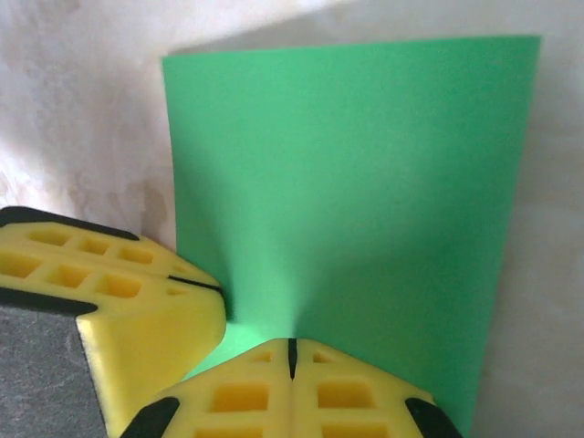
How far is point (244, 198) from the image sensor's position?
0.092 meters

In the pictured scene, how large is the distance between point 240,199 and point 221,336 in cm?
4.4

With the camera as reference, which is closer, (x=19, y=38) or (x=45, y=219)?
(x=45, y=219)

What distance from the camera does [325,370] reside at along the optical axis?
0.242 feet

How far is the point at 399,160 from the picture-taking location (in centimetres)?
6.3

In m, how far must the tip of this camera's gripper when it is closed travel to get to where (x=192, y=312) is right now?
0.030

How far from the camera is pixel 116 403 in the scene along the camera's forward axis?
0.086 m

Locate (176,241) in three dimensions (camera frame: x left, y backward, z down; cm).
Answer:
(3.8, -11.8, 0.6)

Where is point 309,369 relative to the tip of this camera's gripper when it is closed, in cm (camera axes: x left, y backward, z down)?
(-0.3, 1.9, -0.5)

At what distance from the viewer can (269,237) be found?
3.53 inches

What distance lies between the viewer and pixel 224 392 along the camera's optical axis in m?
0.071

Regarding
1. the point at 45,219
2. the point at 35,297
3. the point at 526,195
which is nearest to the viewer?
the point at 526,195

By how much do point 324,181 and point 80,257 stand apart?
2.84 inches

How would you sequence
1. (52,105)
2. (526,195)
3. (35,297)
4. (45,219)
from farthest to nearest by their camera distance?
1. (52,105)
2. (45,219)
3. (35,297)
4. (526,195)

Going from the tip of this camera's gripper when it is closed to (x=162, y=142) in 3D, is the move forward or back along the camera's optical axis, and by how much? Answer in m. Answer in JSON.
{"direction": "forward", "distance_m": 0.018}

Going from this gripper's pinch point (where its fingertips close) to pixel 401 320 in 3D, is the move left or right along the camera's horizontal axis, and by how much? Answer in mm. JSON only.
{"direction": "right", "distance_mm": 21}

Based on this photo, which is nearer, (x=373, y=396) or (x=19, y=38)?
(x=373, y=396)

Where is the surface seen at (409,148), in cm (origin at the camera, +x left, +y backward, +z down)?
(-2.0, -6.1, -1.3)

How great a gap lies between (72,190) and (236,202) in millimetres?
106

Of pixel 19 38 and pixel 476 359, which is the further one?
pixel 19 38

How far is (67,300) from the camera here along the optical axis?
81mm

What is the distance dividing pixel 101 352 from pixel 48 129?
0.415 feet

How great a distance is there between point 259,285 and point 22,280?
5.6 cm

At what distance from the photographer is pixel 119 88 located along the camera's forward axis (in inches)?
4.70

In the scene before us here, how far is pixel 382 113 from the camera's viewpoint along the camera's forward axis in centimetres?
6.3

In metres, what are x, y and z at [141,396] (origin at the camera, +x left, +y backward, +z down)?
(0.038, -0.089, 0.043)

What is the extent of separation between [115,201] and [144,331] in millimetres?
71
